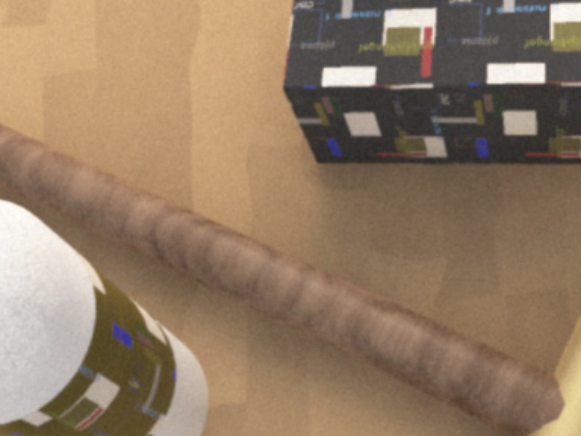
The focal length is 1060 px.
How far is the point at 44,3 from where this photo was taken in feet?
1.64

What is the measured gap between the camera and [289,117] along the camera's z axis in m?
0.45

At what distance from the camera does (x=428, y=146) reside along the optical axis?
0.41 metres

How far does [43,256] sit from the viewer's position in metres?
0.28

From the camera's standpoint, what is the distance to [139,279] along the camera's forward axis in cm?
43.5

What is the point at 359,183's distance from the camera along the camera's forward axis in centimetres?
43.0

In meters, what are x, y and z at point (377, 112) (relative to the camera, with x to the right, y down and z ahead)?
(0.032, -0.038, 0.388)

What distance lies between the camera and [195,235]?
40.9cm

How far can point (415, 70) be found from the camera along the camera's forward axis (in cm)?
36.9

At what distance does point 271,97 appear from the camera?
454 mm
